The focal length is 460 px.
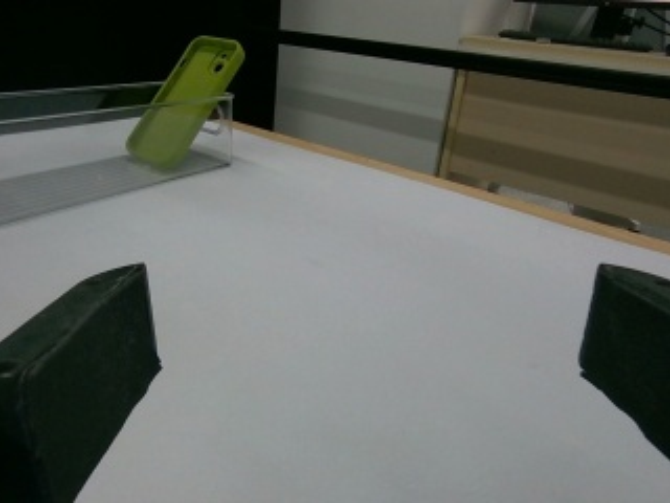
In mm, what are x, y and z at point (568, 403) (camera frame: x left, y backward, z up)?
(-111, -217, -72)

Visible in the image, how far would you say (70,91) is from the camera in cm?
41.5

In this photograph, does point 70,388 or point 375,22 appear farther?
point 375,22

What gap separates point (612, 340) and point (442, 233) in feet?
0.957

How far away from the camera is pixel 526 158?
142.5 centimetres

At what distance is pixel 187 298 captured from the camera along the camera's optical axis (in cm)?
26.8

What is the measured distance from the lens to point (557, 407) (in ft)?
0.704

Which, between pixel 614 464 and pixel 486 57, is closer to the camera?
pixel 614 464

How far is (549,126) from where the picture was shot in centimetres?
135.2

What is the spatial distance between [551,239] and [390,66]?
1299 mm

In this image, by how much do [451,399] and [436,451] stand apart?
0.032 m

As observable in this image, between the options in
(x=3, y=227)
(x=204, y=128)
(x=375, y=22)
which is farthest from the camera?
(x=375, y=22)

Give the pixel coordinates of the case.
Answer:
(181, 93)

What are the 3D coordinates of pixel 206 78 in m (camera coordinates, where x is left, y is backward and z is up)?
(0.136, -0.475, 0.182)

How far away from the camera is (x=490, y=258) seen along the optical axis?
347 millimetres

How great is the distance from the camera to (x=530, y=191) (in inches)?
57.26

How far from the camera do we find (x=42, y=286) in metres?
0.265

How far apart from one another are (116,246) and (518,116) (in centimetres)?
135.6
